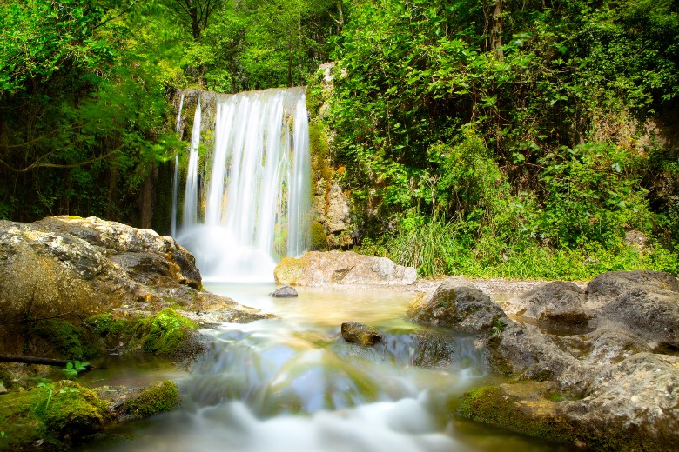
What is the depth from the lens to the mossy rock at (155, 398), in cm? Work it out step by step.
Edge pixels: (124, 407), (178, 392)
Physical size parallel to the image plane ≈ 38.9 cm
Size in pixels = sqrt((178 - 124)^2 + (407 - 392)^2) = 56 px
Focal length ≈ 410 px
Depth = focal length * physical size / size in pixels = 410 * 38.9 / 56 = 284.8 cm
